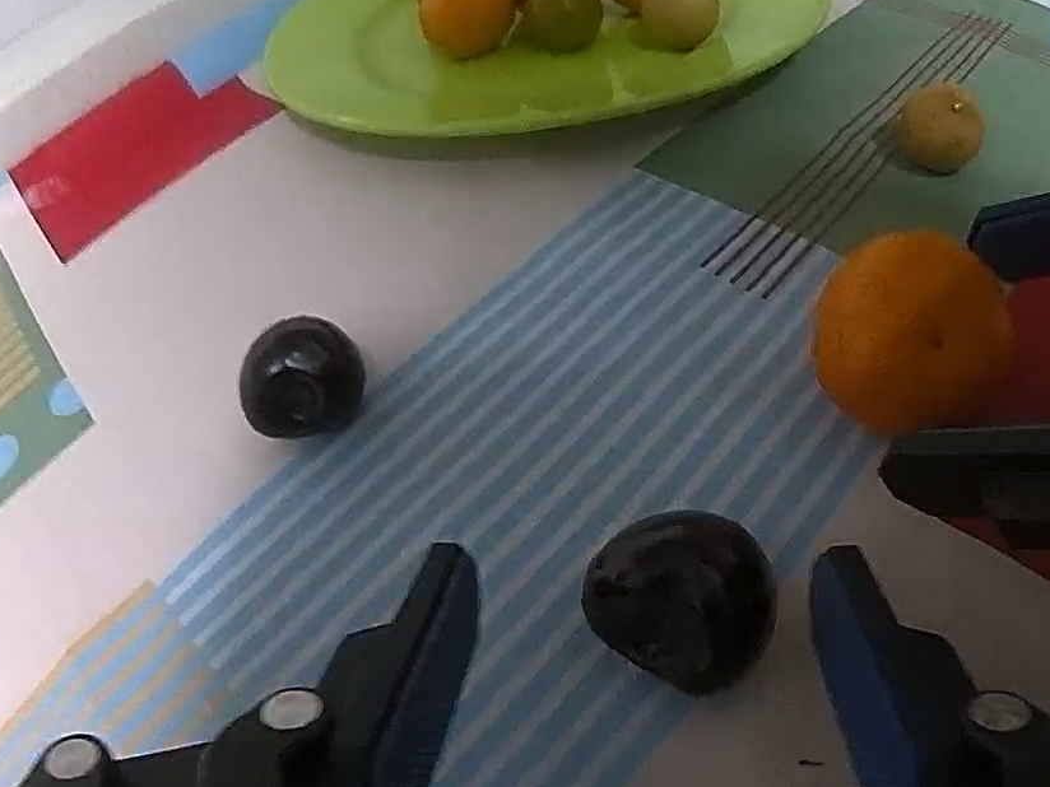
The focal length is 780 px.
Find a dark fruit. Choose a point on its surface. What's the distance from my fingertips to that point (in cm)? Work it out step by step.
Where the fingertips would meet: at (641, 566), depth ≈ 13.1 cm
Dark fruit: at (677, 592), depth ≈ 11.2 cm
Ahead = object depth - fingertip depth = 11.2 - 13.1 = -1.9 cm
Right of the fingertips ≈ 0.5 cm
Down from the fingertips ≈ -0.1 cm
Total distance = √(ahead² + right² + down²) = √((-1.9)² + 0.5² + (-0.1)²) = 2.0 cm
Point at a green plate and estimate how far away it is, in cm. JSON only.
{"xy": [351, 64], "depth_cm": 26.0}
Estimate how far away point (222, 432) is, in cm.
16.5
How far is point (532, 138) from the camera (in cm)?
23.6
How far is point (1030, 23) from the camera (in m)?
0.29
